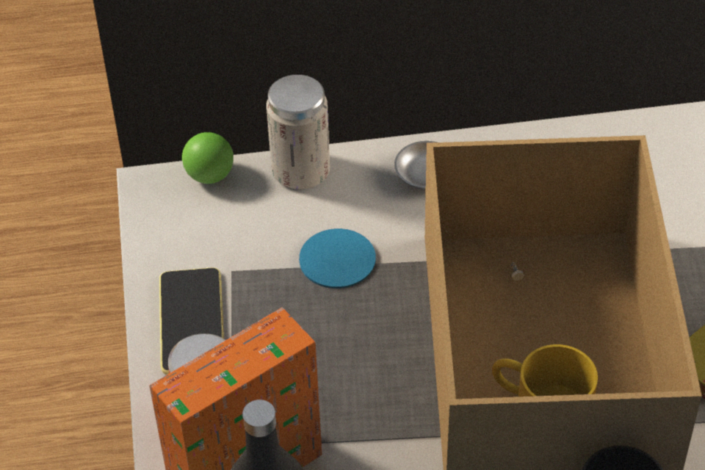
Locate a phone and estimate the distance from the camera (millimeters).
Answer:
[189, 307], 1935 millimeters

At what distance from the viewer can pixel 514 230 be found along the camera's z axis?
1.998 meters

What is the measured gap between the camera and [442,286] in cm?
174.0

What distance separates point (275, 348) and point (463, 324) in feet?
1.156

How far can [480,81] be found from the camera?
240.7 centimetres

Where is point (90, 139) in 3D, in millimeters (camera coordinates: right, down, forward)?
(-506, -184, 3069)

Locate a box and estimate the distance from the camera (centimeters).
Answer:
(230,382), 160.7 centimeters

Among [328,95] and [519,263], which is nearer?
[519,263]

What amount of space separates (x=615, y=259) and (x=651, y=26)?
53.5 cm

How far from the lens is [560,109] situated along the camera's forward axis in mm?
2477

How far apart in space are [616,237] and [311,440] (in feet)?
1.648

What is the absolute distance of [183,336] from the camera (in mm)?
1905

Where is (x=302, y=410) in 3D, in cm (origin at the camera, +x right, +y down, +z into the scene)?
(-5.3, 18.9, 170.9)

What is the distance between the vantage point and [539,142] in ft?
6.177

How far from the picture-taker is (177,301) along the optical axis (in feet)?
6.370

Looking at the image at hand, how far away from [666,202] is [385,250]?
370 mm

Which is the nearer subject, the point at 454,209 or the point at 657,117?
the point at 454,209

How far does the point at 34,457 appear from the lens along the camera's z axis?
2.586 m
